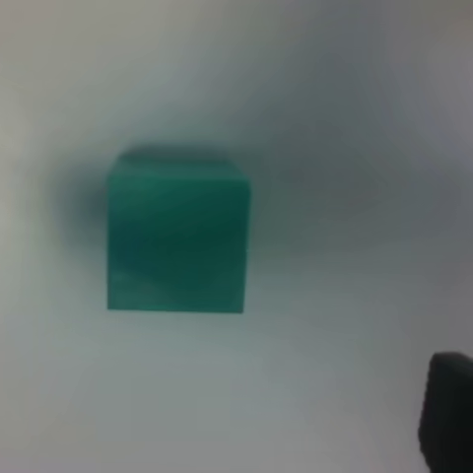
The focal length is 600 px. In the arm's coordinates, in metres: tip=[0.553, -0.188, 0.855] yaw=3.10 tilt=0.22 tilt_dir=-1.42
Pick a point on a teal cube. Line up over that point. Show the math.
Teal cube: pixel (177, 237)
Spot straight below the gripper: (170, 302)
Offset right in the picture: about 0.002 m
Offset up in the picture: about 0.019 m
Picture right, in the arm's axes = (cos(yaw), sin(yaw)) = (cos(3.10), sin(3.10)) = (-0.999, 0.042)
Picture up, in the arm's axes = (-sin(yaw), cos(yaw)) = (-0.042, -0.999)
Move = offset right * picture right + offset up * picture up = 0.002 * (-0.999, 0.042) + 0.019 * (-0.042, -0.999) = (-0.003, -0.019) m
Goal = tip + move = (0.553, -0.188) + (-0.003, -0.019) = (0.550, -0.207) m
Length of the move = sqrt((-0.003)^2 + (-0.019)^2) = 0.019 m
Lined up to begin with (within 0.02 m)? 0.019 < 0.02, so yes
